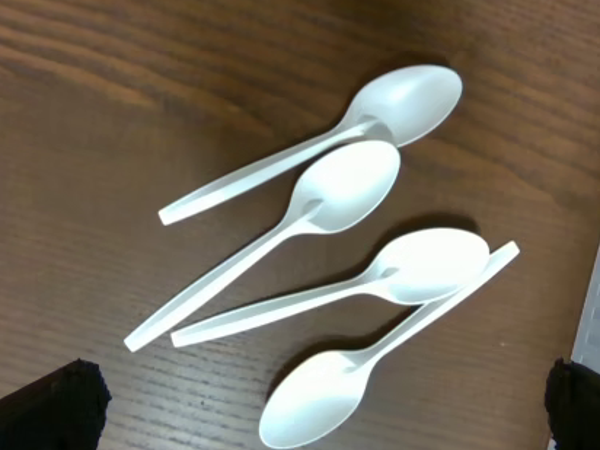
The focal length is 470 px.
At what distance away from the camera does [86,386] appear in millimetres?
92

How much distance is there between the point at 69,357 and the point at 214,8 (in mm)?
195

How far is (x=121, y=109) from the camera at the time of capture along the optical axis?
0.245 m

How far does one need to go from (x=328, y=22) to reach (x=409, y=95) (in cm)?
5.9

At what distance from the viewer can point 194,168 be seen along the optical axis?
0.812 feet

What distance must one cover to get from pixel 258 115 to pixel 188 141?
0.039 metres

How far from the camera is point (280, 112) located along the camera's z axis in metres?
0.250

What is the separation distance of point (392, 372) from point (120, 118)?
0.642ft

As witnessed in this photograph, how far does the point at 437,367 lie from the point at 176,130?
18.9cm

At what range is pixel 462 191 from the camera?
0.257 metres

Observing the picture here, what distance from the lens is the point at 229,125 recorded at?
248 mm

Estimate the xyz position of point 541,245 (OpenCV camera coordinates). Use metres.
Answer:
(0.136, 0.011, 0.260)

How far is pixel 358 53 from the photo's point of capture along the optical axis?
0.829 ft

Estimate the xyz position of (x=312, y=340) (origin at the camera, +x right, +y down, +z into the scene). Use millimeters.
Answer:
(7, 61, 252)

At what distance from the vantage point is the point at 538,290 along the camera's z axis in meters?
0.260

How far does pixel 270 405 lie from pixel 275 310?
47 millimetres

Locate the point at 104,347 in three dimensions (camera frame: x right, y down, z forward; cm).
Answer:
(-9.9, 6.2, 24.5)

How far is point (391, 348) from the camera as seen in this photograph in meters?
0.251
